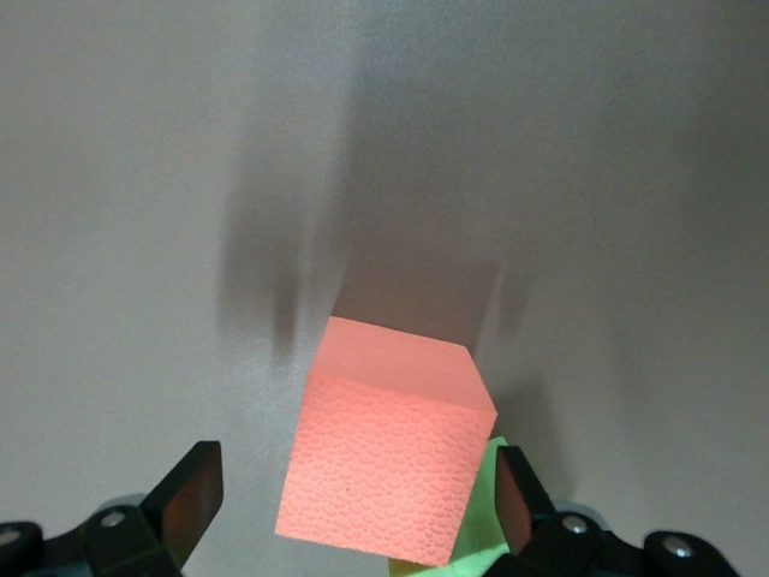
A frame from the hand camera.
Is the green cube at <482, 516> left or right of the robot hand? right
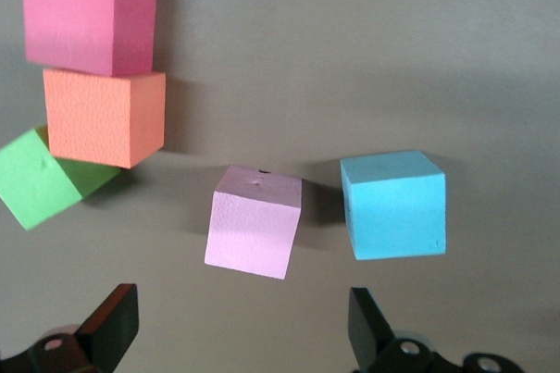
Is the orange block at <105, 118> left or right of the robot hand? left
